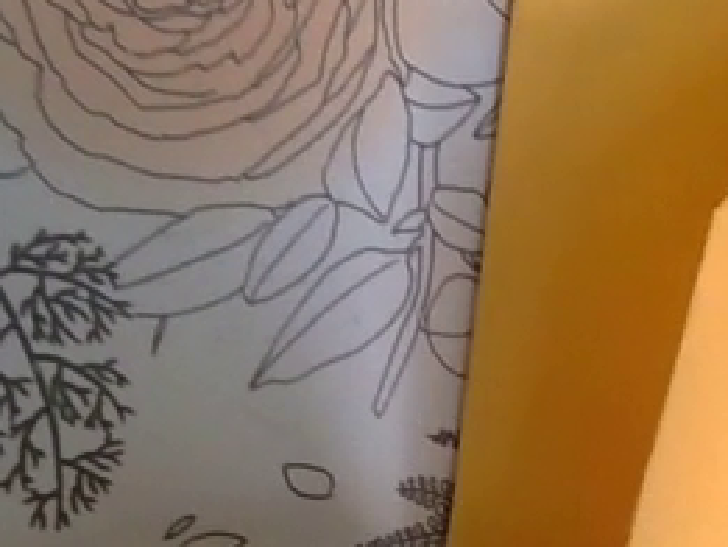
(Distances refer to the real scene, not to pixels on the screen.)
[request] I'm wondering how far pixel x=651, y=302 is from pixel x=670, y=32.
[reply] about 27 mm
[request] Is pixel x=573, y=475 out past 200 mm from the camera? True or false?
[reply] false
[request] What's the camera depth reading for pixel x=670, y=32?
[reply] about 108 mm
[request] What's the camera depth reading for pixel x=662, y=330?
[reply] about 113 mm
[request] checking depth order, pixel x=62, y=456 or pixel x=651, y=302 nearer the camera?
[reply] pixel x=62, y=456
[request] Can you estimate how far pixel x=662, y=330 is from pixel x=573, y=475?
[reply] about 18 mm
